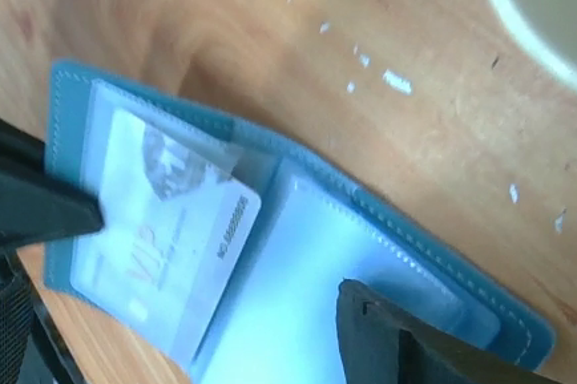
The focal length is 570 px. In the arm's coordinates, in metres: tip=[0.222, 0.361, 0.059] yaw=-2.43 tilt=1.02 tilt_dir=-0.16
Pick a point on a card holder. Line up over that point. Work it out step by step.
Card holder: at (330, 235)
Spot straight below the gripper: (266, 273)
Offset right in the picture: about 0.022 m
Offset up in the picture: about 0.015 m
Picture right, in the arm's axes = (cos(yaw), sin(yaw)) = (cos(-2.43), sin(-2.43)) = (-0.757, -0.653)
Picture up, in the arm's axes = (-sin(yaw), cos(yaw)) = (0.653, -0.757)
Move = offset right * picture right + offset up * picture up = 0.022 * (-0.757, -0.653) + 0.015 * (0.653, -0.757) = (-0.007, -0.026) m
Target = tip + move = (0.222, 0.361) + (-0.007, -0.026) = (0.215, 0.335) m
Distance to move = sqrt((-0.007)^2 + (-0.026)^2) = 0.027 m
Lined up before the move (within 0.02 m)? 0.027 >= 0.02, so no
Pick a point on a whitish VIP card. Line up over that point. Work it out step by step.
Whitish VIP card: at (154, 263)
Spot straight below the gripper: (266, 273)
Offset right in the picture: about -0.041 m
Offset up in the picture: about -0.002 m
Picture right, in the arm's axes = (cos(yaw), sin(yaw)) = (cos(-2.43), sin(-2.43)) = (-0.757, -0.653)
Picture up, in the arm's axes = (-sin(yaw), cos(yaw)) = (0.653, -0.757)
Move = offset right * picture right + offset up * picture up = -0.041 * (-0.757, -0.653) + (-0.002) * (0.653, -0.757) = (0.030, 0.028) m
Target = tip + move = (0.222, 0.361) + (0.030, 0.028) = (0.252, 0.389) m
Distance to move = sqrt(0.030^2 + 0.028^2) = 0.041 m
Lined up before the move (within 0.02 m)? 0.041 >= 0.02, so no
